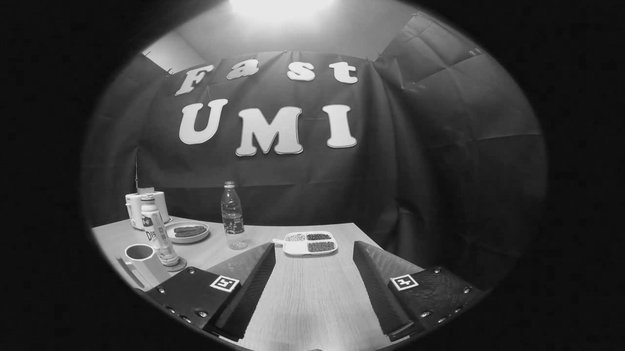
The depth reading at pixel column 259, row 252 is 12.2 centimetres.
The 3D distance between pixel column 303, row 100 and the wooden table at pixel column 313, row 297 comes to 93.6 centimetres.
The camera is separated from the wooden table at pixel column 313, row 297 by 20.9 centimetres.
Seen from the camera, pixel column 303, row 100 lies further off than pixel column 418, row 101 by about 22.3 centimetres.
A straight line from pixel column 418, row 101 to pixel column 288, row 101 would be 66.7 centimetres long.
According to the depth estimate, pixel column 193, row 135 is 65.6 centimetres from the camera.
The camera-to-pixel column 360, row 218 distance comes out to 80.6 centimetres.
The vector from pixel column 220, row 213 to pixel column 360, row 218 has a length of 71.7 centimetres.
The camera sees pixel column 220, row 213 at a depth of 66.9 centimetres.
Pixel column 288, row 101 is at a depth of 75.7 centimetres.
